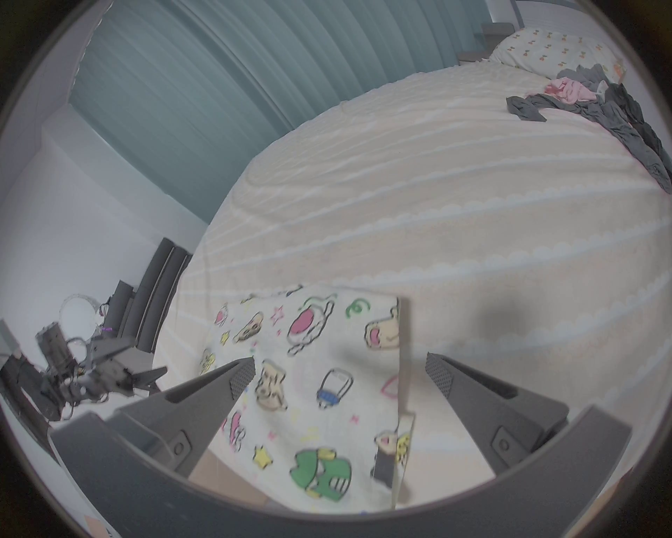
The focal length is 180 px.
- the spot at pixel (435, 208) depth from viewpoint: 20 cm.
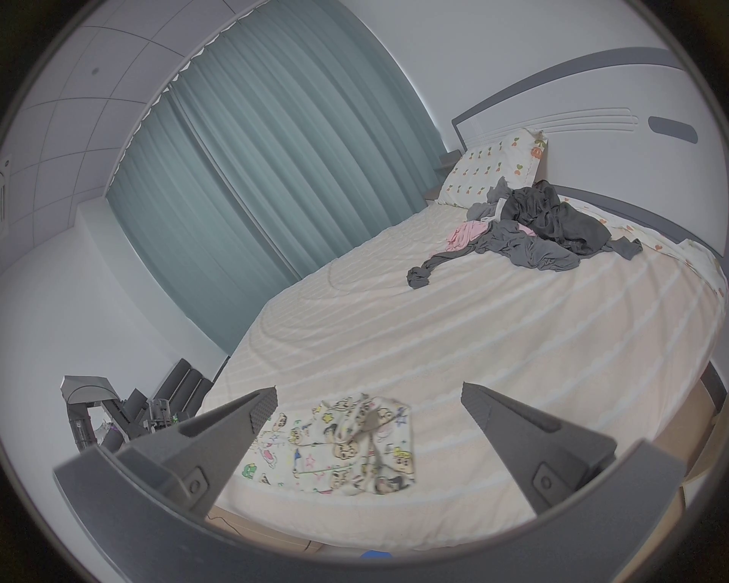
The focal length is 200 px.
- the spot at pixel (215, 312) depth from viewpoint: 197 cm.
